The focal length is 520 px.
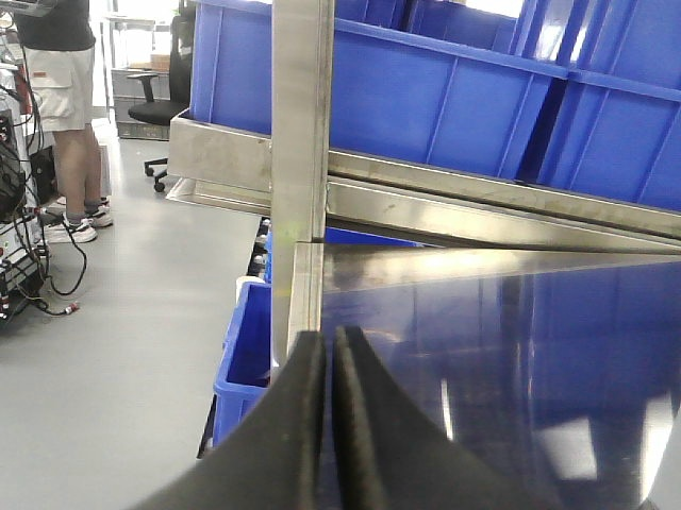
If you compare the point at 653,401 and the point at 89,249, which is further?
the point at 89,249

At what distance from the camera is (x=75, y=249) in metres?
2.468

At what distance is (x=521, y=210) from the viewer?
2.258 ft

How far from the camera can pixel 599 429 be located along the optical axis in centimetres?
35.2

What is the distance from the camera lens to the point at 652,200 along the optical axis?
737 millimetres

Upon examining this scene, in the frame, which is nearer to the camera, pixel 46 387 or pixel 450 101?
pixel 450 101

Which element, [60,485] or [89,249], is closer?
[60,485]

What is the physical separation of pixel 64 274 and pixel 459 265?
209.7cm

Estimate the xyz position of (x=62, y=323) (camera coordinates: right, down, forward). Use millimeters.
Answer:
(-965, 323, 1906)

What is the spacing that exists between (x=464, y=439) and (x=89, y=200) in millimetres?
2748

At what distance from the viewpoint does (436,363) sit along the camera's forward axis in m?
0.413

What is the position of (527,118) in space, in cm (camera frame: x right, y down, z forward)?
(25.9, -15.2, 69.6)

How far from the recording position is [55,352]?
1.752m

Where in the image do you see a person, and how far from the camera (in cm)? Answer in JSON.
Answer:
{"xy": [60, 74], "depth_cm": 232.2}

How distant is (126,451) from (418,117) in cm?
119.1

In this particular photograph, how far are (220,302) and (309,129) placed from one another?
159.9cm

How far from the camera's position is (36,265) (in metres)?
2.065

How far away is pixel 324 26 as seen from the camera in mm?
544
